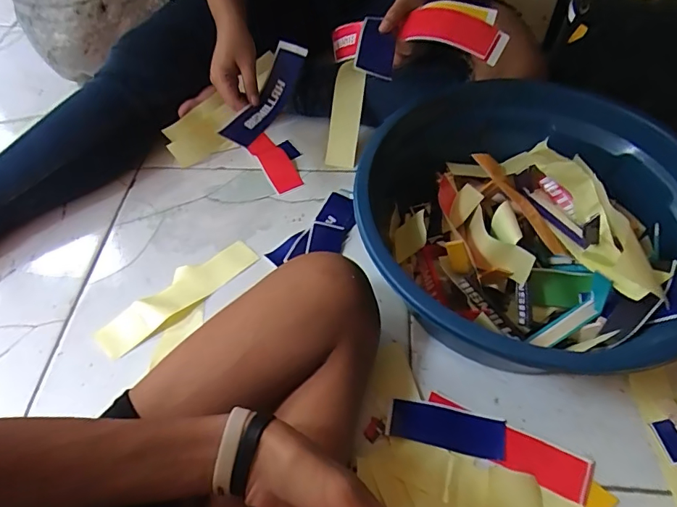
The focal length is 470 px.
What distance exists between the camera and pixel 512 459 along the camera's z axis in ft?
1.454

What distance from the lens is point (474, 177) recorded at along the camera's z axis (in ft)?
1.926

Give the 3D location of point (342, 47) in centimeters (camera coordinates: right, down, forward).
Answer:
(0.5, -28.4, 64.8)

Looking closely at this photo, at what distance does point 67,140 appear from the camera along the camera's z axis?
0.626 metres

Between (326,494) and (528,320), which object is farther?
(528,320)

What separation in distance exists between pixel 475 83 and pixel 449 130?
0.068 metres

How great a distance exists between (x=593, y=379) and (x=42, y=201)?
718 mm

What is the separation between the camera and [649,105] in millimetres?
604

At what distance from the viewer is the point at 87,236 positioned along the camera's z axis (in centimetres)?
63.4

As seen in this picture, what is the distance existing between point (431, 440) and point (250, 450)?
20.1 cm

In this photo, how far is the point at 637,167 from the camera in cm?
54.4

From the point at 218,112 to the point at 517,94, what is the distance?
0.416 meters

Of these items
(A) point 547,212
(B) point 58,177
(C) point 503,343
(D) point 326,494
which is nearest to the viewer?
(D) point 326,494

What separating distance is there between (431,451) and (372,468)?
0.060 meters

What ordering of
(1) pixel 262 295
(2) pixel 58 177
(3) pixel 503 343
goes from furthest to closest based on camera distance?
(2) pixel 58 177, (1) pixel 262 295, (3) pixel 503 343

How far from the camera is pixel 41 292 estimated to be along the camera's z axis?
0.582 metres

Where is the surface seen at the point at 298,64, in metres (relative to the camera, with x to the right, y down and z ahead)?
(-0.057, -0.269, 0.670)

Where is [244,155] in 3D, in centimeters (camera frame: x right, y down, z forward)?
(-13.9, -14.5, 69.5)

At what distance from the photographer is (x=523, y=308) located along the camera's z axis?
49.8 centimetres

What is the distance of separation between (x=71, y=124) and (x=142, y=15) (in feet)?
0.842

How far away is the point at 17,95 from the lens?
882 mm

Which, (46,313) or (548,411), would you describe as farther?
(46,313)

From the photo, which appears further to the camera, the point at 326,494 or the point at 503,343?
the point at 503,343
